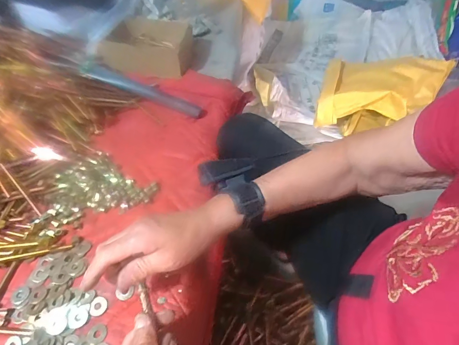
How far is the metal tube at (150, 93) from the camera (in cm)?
57.6
